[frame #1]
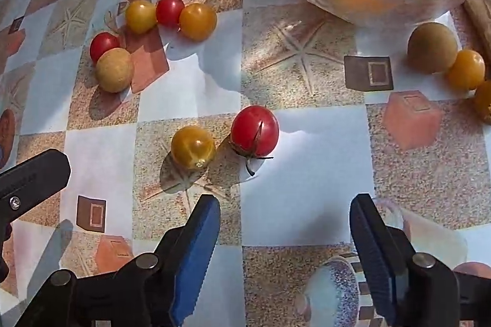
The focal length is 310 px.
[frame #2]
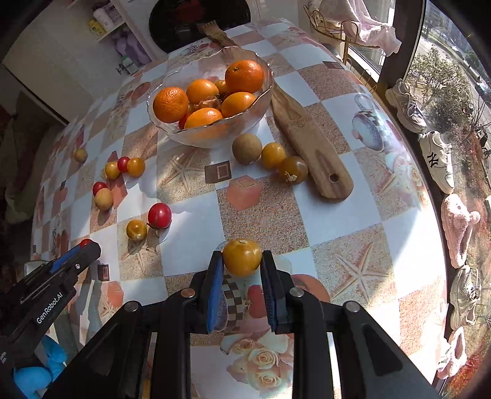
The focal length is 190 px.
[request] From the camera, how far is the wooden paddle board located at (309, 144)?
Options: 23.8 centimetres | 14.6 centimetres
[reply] 14.6 centimetres
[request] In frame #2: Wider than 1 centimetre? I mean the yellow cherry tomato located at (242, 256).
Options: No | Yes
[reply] Yes
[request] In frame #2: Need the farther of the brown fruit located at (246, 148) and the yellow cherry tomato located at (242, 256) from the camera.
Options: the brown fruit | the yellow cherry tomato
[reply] the brown fruit
